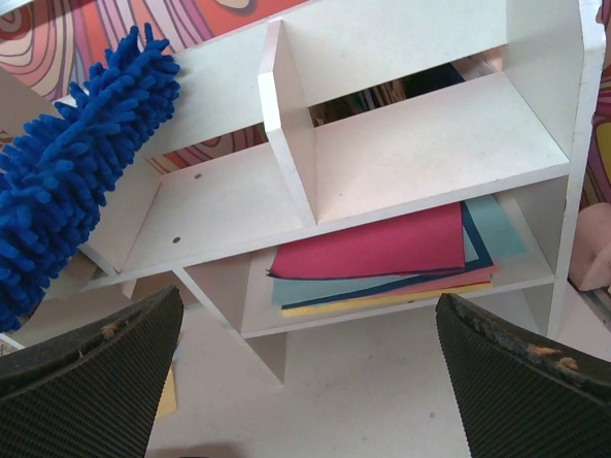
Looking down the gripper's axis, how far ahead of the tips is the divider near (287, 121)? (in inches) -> 6.5 inches forward.
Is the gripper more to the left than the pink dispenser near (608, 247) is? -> Yes
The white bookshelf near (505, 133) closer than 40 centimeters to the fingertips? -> Yes
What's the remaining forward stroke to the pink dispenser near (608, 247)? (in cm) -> That'd be 20.0 centimeters.
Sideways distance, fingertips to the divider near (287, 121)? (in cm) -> Close to 1.7 centimeters to the left.
